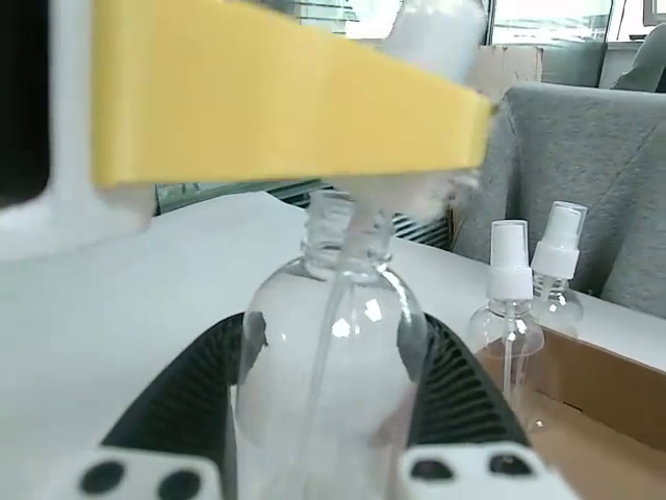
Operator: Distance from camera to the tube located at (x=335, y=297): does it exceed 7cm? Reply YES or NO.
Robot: YES
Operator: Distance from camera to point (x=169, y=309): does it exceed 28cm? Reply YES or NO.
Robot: YES
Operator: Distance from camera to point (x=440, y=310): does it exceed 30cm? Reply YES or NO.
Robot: YES
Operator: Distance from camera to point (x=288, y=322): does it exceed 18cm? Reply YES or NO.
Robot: NO
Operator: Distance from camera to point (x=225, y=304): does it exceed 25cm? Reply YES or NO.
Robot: YES
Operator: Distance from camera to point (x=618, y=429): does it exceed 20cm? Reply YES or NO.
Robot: YES
